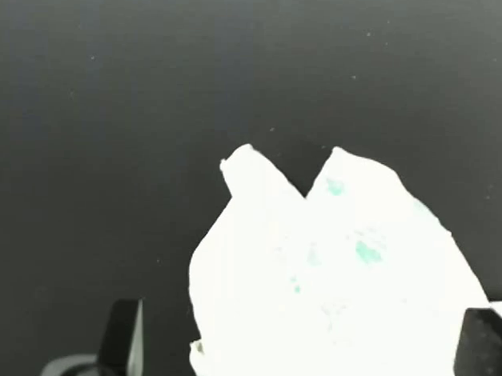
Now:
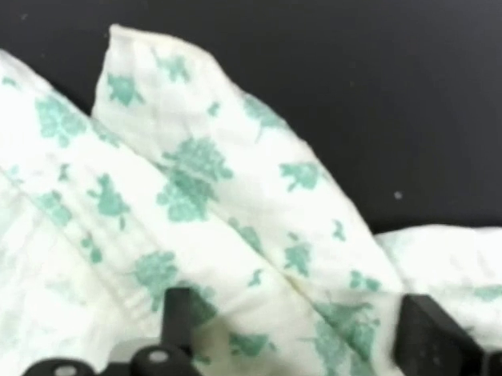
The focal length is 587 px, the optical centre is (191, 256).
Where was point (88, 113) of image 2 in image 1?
[305, 196]
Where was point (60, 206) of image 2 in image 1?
[278, 253]
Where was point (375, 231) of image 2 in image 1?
[490, 299]
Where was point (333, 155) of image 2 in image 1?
[466, 243]
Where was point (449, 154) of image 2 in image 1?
out of view
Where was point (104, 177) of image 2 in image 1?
[310, 238]
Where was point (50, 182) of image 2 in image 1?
[274, 237]
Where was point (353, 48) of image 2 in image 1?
[492, 174]
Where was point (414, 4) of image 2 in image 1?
out of view
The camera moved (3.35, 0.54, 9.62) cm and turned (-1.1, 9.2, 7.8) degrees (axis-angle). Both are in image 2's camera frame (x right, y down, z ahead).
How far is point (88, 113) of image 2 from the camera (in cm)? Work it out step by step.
Same point in image 1: (305, 196)
Lens distortion: small
Without the rotation = (305, 196) rotated by (1.1, -9.2, -7.8) degrees = (200, 177)
Parallax in x = 200 - 88 = 112 px
Pixels from centre = 200 - 191 = 9 px
Depth = (focal length · move right - pixels from centre · move ahead) / parallax = (587 · 3.35 - 9 · 9.62) / 112 = (1966.45 - 86.58) / 112 = 1879.87 / 112 = 16.8 cm
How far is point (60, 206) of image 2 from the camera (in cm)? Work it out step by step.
Same point in image 1: (278, 253)
Lens distortion: small
Without the rotation = (278, 253) rotated by (1.1, -9.2, -7.8) degrees = (181, 237)
Parallax in x = 181 - 60 = 121 px
Pixels from centre = 181 - 191 = -10 px
Depth = (focal length · move right - pixels from centre · move ahead) / parallax = (587 · 3.35 - (-10) · 9.62) / 121 = (1966.45 - (-96.2)) / 121 = 2062.65 / 121 = 17.0 cm
